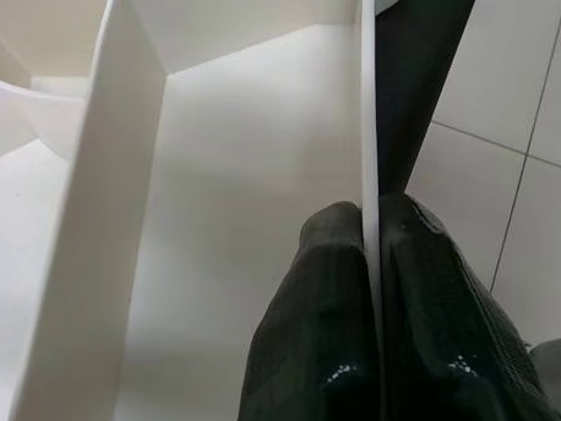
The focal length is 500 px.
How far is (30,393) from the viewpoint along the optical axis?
10.1cm

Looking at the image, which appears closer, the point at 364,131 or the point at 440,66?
the point at 364,131

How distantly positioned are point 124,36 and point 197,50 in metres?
0.03

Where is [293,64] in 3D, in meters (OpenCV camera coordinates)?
(0.005, -0.053, 0.181)

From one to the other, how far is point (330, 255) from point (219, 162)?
104 mm

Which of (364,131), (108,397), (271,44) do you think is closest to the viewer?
(364,131)

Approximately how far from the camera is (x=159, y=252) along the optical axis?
0.514 ft

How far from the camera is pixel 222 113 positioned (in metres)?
0.18

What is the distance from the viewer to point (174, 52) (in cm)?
18.2

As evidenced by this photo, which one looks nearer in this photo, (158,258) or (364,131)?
(364,131)

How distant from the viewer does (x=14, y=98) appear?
6.47 inches

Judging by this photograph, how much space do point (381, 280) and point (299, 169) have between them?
9.0 cm

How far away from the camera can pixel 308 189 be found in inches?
6.19

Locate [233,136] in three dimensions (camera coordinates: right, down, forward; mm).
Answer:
(-16, -25, 172)

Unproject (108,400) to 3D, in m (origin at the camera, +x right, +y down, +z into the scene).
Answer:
(-0.043, 0.048, 0.135)

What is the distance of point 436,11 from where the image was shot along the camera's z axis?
180mm

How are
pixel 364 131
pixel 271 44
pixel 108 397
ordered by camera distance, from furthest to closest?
1. pixel 271 44
2. pixel 108 397
3. pixel 364 131

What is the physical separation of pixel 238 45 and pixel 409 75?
0.06 meters

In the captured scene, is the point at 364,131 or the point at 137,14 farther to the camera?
the point at 137,14

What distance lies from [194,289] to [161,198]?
0.113 feet

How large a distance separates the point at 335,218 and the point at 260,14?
0.12m

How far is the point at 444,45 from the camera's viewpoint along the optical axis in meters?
0.18

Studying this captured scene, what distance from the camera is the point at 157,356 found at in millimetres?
141
